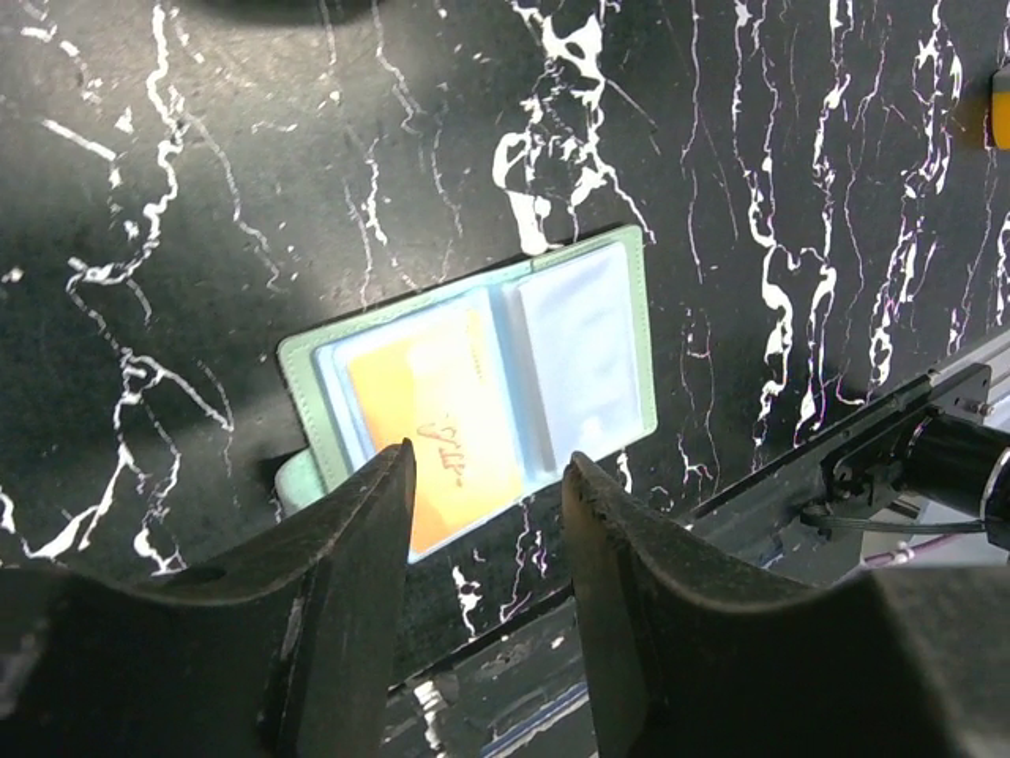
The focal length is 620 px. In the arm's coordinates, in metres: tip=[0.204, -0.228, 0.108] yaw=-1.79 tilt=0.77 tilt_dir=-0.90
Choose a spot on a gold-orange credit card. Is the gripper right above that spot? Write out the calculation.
Gold-orange credit card: pixel (426, 387)
Spot straight below the gripper: (367, 378)
Gap right in the image: about 0.022 m
Gap up in the image: about -0.007 m
Image right, in the arm's axes = (cos(yaw), sin(yaw)) = (cos(-1.79), sin(-1.79)) = (-0.217, -0.976)
Image up, in the arm's axes = (-sin(yaw), cos(yaw)) = (0.976, -0.217)
Move = gap right * image right + gap up * image up = 0.022 * (-0.217, -0.976) + (-0.007) * (0.976, -0.217) = (-0.012, -0.020) m
New position = tip + move = (0.204, -0.228) + (-0.012, -0.020) = (0.192, -0.248) m
Distance to move = sqrt((-0.012)^2 + (-0.020)^2) = 0.023 m
Lined up (within 0.02 m)? 0.023 >= 0.02, so no
